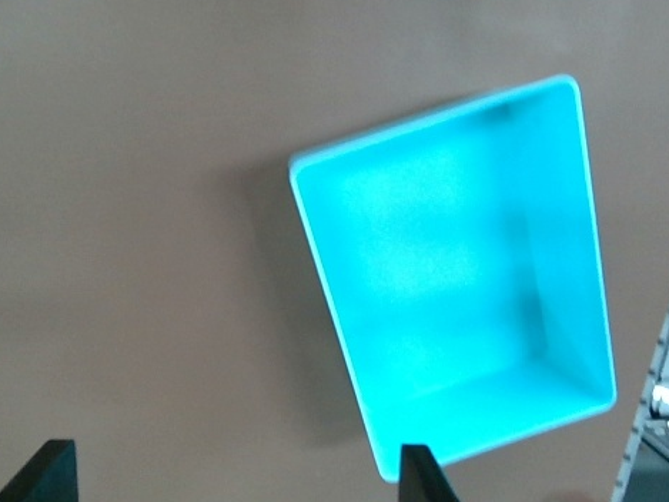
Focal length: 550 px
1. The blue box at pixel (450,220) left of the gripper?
Nope
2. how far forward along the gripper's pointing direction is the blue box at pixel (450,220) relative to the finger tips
16.0 inches
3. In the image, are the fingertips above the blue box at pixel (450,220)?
Nope
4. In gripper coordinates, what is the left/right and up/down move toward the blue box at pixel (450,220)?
7.4 inches to the right / 1.9 inches up
